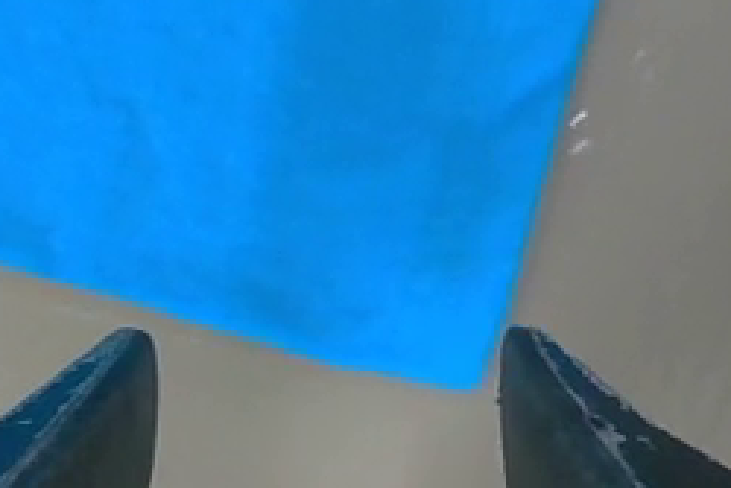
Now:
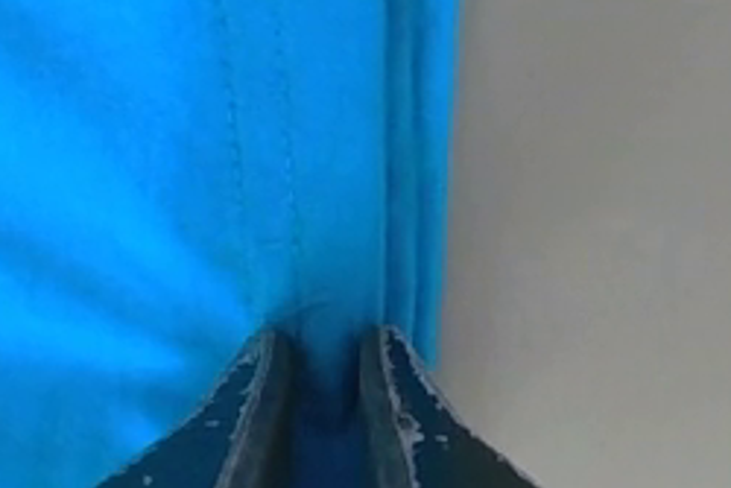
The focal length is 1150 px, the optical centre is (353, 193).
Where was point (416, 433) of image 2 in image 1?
on the gripper
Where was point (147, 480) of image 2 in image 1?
on the gripper
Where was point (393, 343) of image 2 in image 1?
on the gripper
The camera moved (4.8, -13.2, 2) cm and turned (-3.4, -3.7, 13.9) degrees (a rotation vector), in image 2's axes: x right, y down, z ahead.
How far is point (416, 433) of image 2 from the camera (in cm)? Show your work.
Same point in image 1: it moves with the camera, so can't triangulate
Depth ≈ 10.6 cm
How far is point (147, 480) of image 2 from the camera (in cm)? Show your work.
Same point in image 1: it moves with the camera, so can't triangulate
Depth ≈ 9.4 cm
